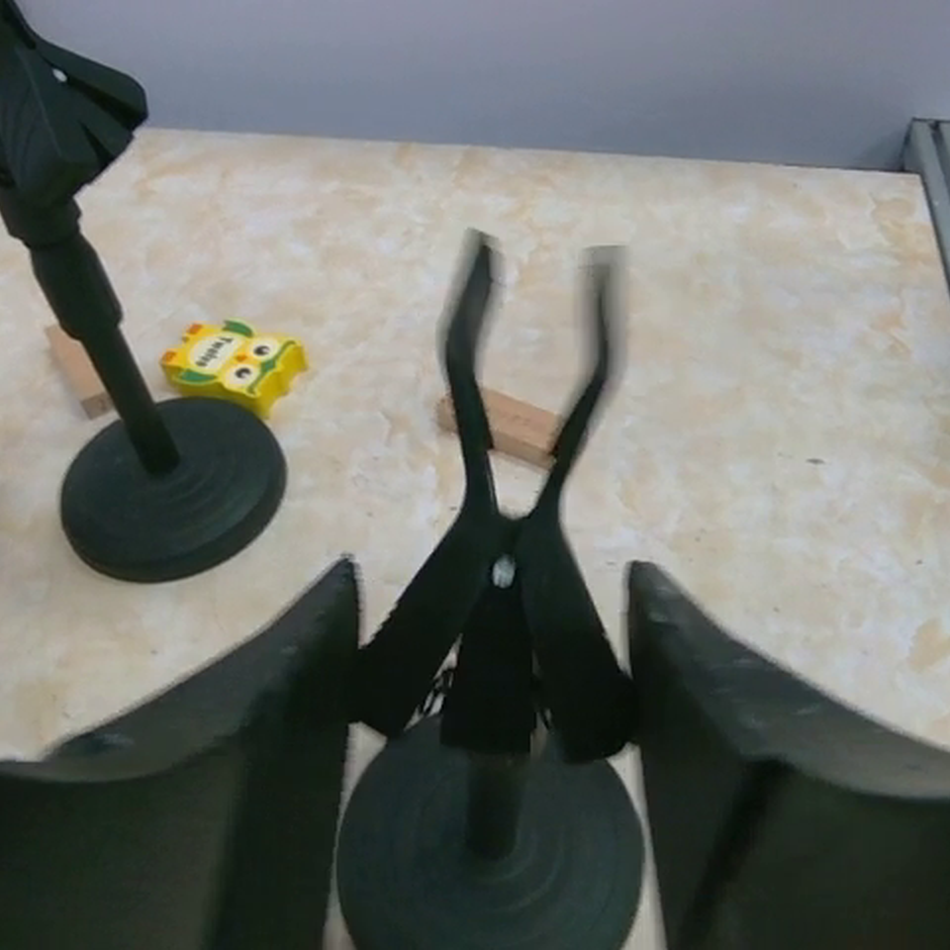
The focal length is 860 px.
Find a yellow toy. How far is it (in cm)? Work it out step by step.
Position in the image: (234, 365)
Edges: (176, 348), (290, 381)
Span in the image = sqrt((290 - 176)^2 + (381 - 348)^2) = 119 px
Physical span: about 6.9 cm
Distance = focal length * physical span / span in the image = 860 * 6.9 / 119 = 49.9 cm
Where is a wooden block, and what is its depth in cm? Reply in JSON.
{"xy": [521, 424], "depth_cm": 43.4}
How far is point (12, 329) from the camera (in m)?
0.521
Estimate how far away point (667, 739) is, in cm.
10.7
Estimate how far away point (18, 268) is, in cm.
56.3
